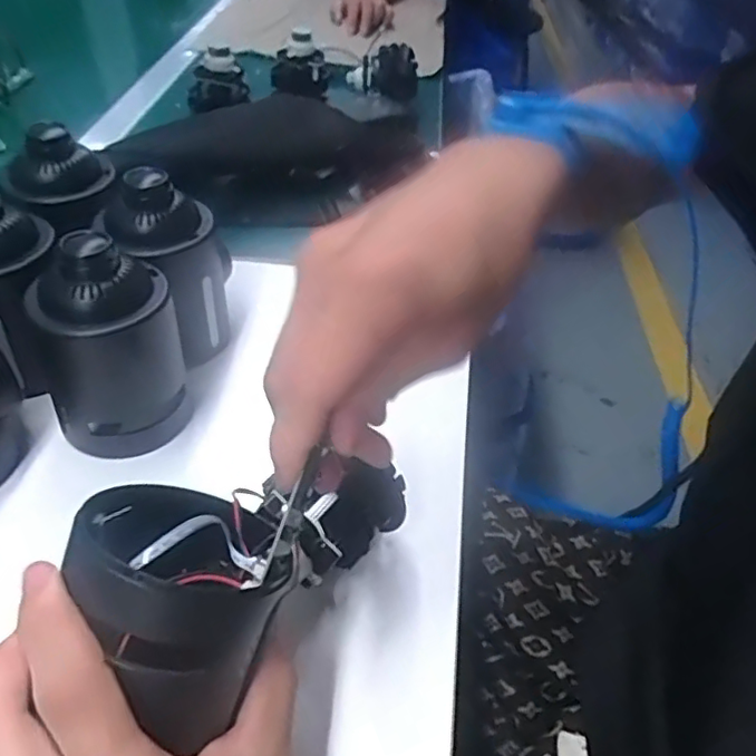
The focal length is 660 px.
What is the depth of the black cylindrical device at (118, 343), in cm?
37.0
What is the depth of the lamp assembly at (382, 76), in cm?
76.6
